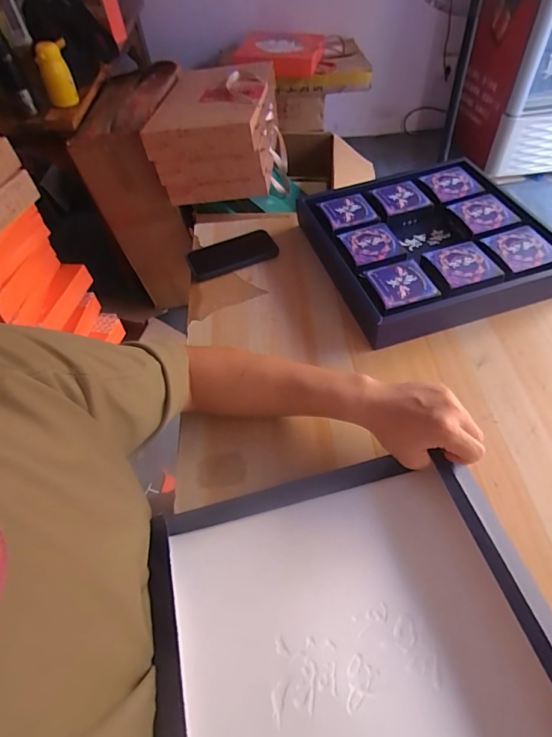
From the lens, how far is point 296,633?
0.420m

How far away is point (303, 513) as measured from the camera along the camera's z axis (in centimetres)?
48.7

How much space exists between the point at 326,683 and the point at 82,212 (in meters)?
2.427

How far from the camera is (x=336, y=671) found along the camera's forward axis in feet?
1.310

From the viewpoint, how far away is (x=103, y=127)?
123.9 centimetres

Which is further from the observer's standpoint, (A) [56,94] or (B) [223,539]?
(A) [56,94]

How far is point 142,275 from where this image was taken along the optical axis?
168.7 cm

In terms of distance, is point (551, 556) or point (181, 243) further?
point (181, 243)

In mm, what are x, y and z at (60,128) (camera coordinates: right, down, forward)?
(-606, -674, 1220)

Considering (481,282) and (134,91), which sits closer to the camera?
(481,282)

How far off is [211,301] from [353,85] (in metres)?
1.787

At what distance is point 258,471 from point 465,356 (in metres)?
0.338

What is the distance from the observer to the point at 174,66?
1.437 m

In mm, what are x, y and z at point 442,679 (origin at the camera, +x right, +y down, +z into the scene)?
(147, 275, 384)

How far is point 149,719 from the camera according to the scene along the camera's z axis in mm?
347

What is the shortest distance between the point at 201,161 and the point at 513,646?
49.61 inches

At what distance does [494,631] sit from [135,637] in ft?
1.031

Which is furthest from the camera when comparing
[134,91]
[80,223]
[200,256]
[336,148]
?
[80,223]

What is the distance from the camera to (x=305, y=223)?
0.784 meters

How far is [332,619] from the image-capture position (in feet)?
1.401

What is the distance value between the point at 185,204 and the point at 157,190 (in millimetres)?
92

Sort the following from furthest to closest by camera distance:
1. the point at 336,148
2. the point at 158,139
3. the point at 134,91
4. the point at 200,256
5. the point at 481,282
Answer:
the point at 336,148
the point at 134,91
the point at 158,139
the point at 200,256
the point at 481,282

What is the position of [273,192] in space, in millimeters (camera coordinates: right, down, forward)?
(-10, -624, 1546)
